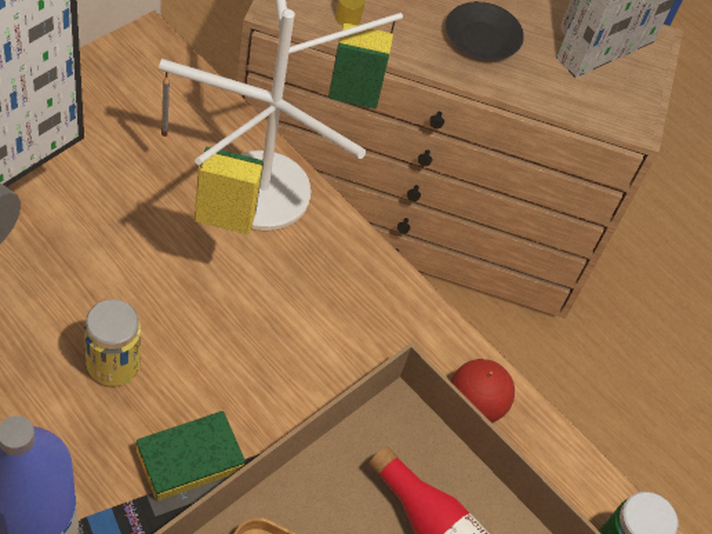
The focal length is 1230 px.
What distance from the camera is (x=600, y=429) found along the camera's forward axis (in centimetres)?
250.8

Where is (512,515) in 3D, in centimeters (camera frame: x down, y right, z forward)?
(28.1, 17.7, 139.7)

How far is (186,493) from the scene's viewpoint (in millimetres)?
1352

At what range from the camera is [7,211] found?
100.1 cm

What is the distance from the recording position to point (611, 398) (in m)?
2.553

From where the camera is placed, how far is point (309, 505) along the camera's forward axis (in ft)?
4.482

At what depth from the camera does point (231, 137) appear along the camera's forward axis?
1353 mm

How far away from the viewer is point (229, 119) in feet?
5.440

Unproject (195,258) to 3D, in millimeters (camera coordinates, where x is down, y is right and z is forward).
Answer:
(-10, -200, 1527)

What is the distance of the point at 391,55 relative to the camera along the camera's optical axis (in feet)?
7.260

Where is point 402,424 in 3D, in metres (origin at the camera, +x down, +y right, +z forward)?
(0.184, 0.054, 1.439)

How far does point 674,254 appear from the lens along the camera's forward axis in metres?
2.785
